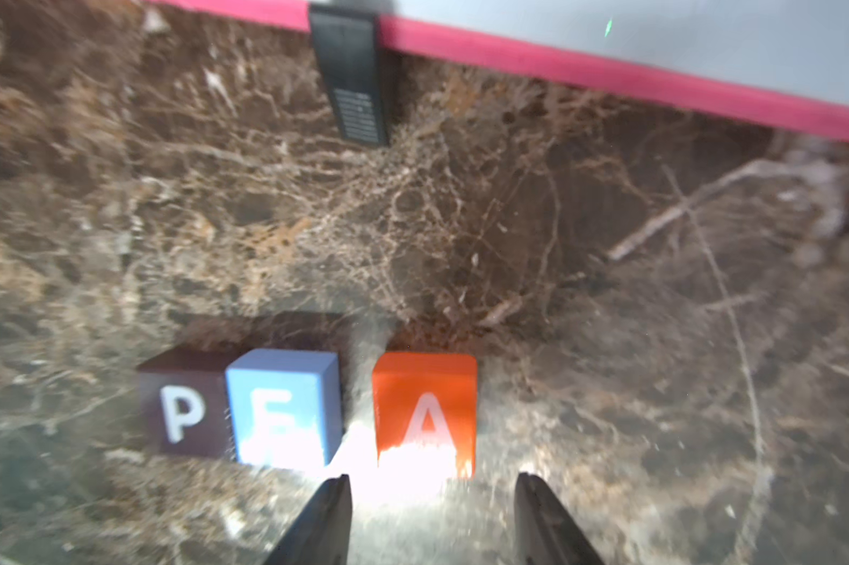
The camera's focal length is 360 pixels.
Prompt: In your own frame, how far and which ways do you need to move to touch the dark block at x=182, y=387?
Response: Left 0.075 m, up 0.014 m, forward 0.023 m.

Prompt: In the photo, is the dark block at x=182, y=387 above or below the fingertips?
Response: Above.

